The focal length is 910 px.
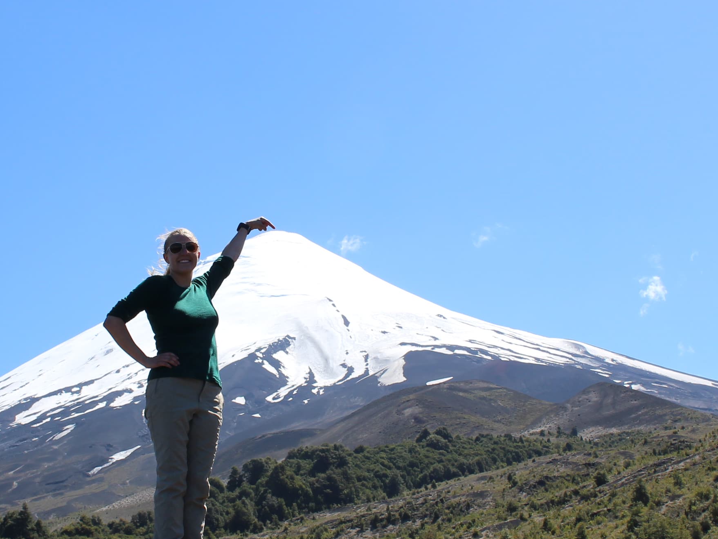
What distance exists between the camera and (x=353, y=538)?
33302mm

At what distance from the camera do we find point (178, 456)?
406 centimetres

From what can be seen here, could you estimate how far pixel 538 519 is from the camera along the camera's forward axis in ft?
97.3

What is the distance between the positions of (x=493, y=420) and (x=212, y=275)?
76864 millimetres

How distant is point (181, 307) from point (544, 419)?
78.0 meters

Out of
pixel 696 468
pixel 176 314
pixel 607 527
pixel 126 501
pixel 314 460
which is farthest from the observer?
pixel 126 501

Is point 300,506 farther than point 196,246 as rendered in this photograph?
Yes

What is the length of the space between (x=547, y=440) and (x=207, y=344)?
59.4 metres

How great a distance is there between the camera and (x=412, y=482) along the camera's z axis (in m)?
48.8

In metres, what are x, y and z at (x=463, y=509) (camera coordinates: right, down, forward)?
(4.04, 9.48, 35.98)

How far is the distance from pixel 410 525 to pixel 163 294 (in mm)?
31580

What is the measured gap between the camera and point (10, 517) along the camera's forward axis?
1229 inches

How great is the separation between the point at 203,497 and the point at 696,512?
912 inches

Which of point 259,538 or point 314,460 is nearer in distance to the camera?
point 259,538

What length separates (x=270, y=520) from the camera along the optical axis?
132 ft

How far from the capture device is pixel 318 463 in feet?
156

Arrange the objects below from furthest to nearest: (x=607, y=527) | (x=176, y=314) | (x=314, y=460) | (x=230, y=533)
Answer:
1. (x=314, y=460)
2. (x=230, y=533)
3. (x=607, y=527)
4. (x=176, y=314)

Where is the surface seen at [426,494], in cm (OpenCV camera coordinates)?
(301, 1040, 4192)

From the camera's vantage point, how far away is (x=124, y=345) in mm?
4050

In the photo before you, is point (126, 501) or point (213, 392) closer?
point (213, 392)

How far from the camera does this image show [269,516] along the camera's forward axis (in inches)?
1599

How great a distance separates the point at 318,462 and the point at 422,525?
1486cm

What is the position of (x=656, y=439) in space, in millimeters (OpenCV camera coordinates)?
(15670, 9134, 49661)
